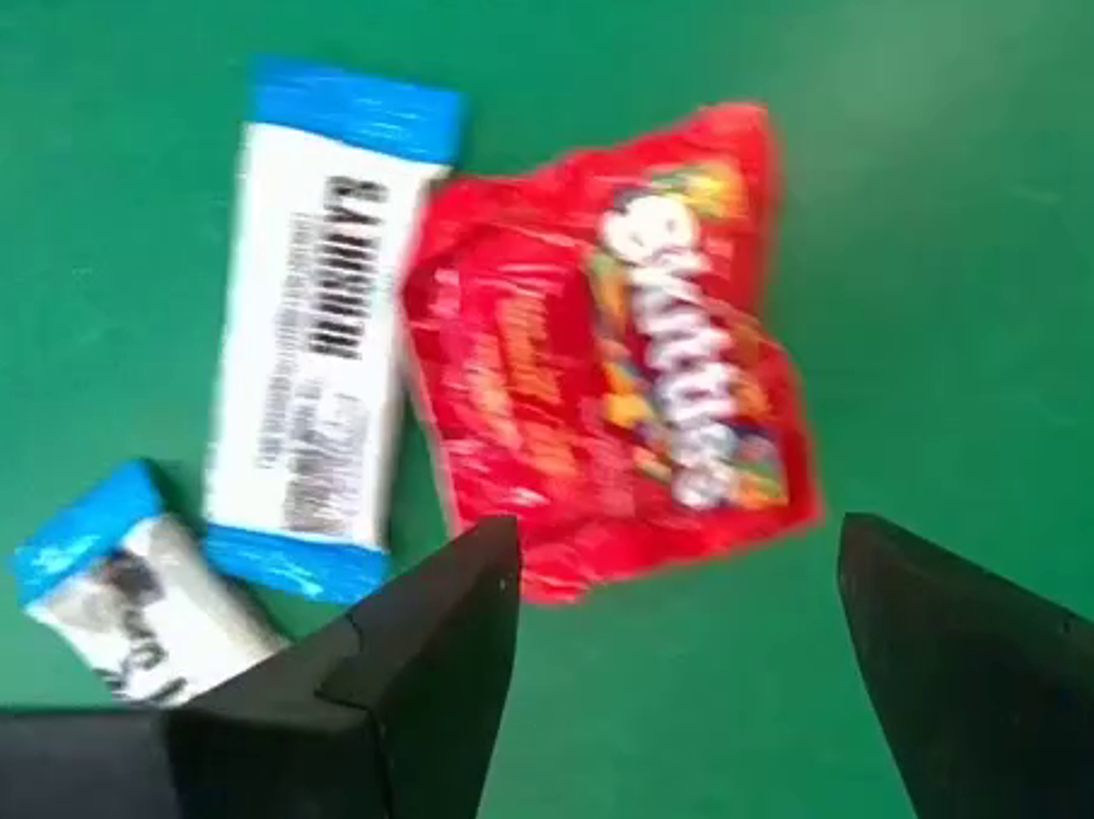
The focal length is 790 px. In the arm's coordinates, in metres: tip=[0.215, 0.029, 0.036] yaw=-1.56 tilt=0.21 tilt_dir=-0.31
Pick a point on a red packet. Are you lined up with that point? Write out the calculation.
Red packet: pixel (626, 411)
Spot straight below the gripper: (661, 491)
Error right in the image ≈ -0.007 m
Error up in the image ≈ 0.015 m
Image right, in the arm's axes = (cos(yaw), sin(yaw)) = (cos(-1.56), sin(-1.56)) = (0.011, -1.000)
Image up, in the arm's axes = (-sin(yaw), cos(yaw)) = (1.000, 0.011)
Move = error right × image right + error up × image up = -0.007 × (0.011, -1.000) + 0.015 × (1.000, 0.011) = (0.015, 0.007) m
New position = tip + move = (0.215, 0.029) + (0.015, 0.007) = (0.230, 0.036) m
Distance to move = √(0.015² + 0.007²) = 0.017 m
Lined up (within 0.02 m)? 0.017 < 0.02, so yes
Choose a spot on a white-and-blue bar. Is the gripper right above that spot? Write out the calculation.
White-and-blue bar: pixel (324, 339)
Spot straight below the gripper: (661, 491)
Error right in the image ≈ -0.059 m
Error up in the image ≈ 0.029 m
Image right, in the arm's axes = (cos(yaw), sin(yaw)) = (cos(-1.56), sin(-1.56)) = (0.011, -1.000)
Image up, in the arm's axes = (-sin(yaw), cos(yaw)) = (1.000, 0.011)
Move = error right × image right + error up × image up = -0.059 × (0.011, -1.000) + 0.029 × (1.000, 0.011) = (0.028, 0.059) m
New position = tip + move = (0.215, 0.029) + (0.028, 0.059) = (0.243, 0.088) m
Distance to move = √(0.028² + 0.059²) = 0.065 m
Lined up (within 0.02 m)? 0.065 ≥ 0.02, so no
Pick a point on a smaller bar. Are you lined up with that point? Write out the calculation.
Smaller bar: pixel (129, 578)
Spot straight below the gripper: (661, 491)
Error right in the image ≈ -0.097 m
Error up in the image ≈ -0.014 m
Image right, in the arm's axes = (cos(yaw), sin(yaw)) = (cos(-1.56), sin(-1.56)) = (0.011, -1.000)
Image up, in the arm's axes = (-sin(yaw), cos(yaw)) = (1.000, 0.011)
Move = error right × image right + error up × image up = -0.097 × (0.011, -1.000) + (-0.014) × (1.000, 0.011) = (-0.015, 0.097) m
New position = tip + move = (0.215, 0.029) + (-0.015, 0.097) = (0.200, 0.126) m
Distance to move = √((-0.015)² + 0.097²) = 0.098 m
Lined up (within 0.02 m)? 0.098 ≥ 0.02, so no
